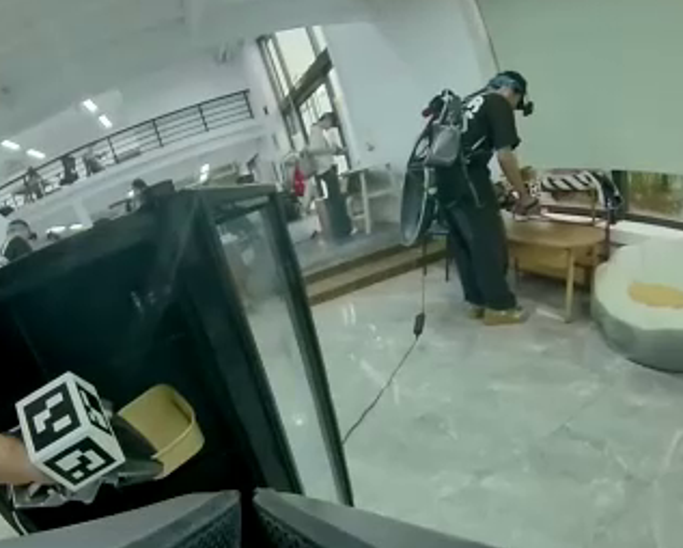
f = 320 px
[request] Tell me how far into the scene the surface at x=147, y=242 sits, measured from the camera. [centimeters]
[reply] 30.5
[request] I'd like the distance from the camera to the surface at x=50, y=458. [centimeters]
[reply] 16.9
[request] Report the depth difference of the surface at x=345, y=39 with respect to the surface at x=416, y=503. [centimeters]
[reply] 279.1
[request] Tell me how far into the scene the surface at x=171, y=296 sits, measured from the camera. [centimeters]
[reply] 34.7
[request] is the surface at x=535, y=214 behind the surface at x=386, y=162 depth-wise
[reply] No.
[request] Could you tell me how far apart the surface at x=171, y=296 and the surface at x=345, y=39 really are? [centimeters]
[reply] 449.7
